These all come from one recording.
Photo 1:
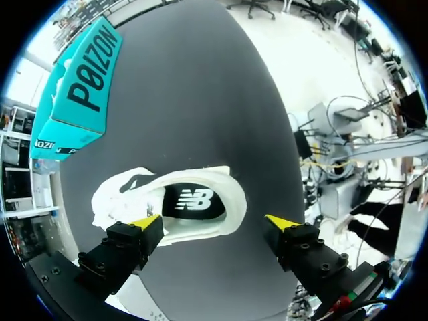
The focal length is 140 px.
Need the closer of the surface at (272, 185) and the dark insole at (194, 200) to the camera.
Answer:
the dark insole at (194, 200)
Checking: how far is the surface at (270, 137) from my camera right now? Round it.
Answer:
23cm
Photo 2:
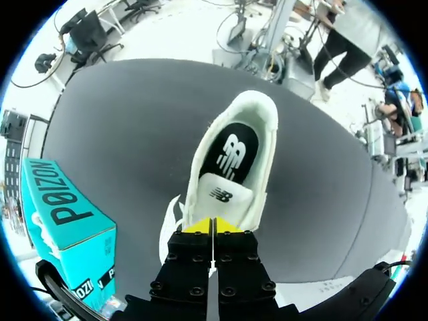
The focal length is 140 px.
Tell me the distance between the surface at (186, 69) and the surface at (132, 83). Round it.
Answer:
13cm
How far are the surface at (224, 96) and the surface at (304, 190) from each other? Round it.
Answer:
23cm
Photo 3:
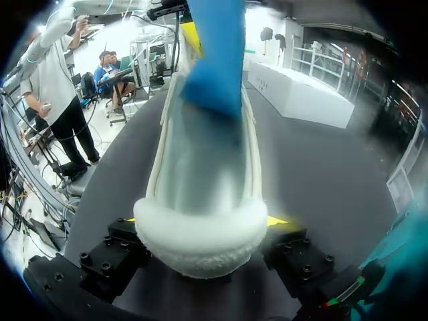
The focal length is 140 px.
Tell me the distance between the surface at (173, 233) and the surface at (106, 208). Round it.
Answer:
15cm
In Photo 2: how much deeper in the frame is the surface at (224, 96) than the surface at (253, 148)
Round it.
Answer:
7cm
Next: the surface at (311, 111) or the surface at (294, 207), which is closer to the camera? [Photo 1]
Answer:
the surface at (294, 207)
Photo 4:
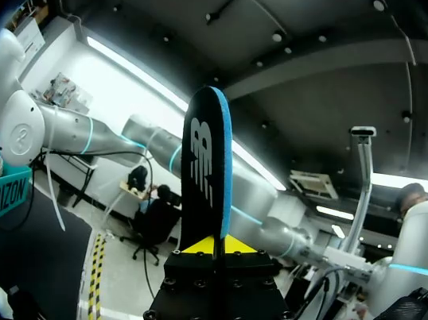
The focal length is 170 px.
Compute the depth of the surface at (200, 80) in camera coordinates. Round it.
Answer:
309cm
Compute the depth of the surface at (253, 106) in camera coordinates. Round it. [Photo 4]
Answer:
327cm
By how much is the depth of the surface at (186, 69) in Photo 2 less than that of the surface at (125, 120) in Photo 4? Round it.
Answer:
249cm
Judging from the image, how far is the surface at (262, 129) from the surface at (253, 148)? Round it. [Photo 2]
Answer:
3cm
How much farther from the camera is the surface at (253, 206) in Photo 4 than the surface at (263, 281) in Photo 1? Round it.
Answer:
14cm
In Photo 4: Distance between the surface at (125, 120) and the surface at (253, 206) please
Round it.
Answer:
306cm
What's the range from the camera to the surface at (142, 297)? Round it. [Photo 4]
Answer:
112cm
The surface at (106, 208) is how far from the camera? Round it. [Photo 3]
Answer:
14cm
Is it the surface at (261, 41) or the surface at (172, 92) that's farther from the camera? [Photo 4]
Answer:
the surface at (172, 92)
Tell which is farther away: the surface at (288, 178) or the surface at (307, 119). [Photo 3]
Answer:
the surface at (307, 119)
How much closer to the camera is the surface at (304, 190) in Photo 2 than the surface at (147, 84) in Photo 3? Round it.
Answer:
152cm
